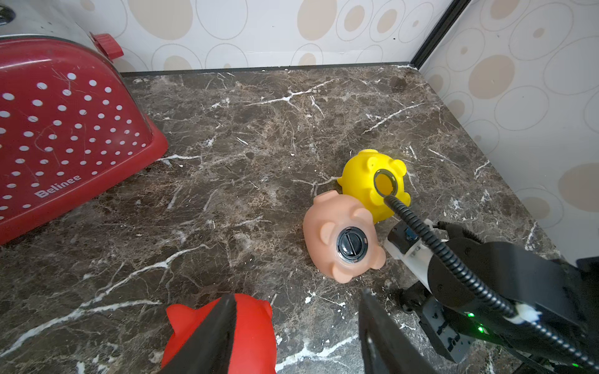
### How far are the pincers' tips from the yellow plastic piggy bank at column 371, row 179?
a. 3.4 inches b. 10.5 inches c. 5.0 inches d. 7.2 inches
b

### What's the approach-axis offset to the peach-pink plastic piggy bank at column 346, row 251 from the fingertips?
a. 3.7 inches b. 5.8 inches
b

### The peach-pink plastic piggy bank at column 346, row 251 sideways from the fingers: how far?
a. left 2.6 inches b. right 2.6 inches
b

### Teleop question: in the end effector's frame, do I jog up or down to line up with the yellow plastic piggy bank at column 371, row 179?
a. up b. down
b

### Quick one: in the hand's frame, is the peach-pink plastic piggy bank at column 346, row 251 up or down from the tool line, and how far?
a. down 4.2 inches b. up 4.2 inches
a

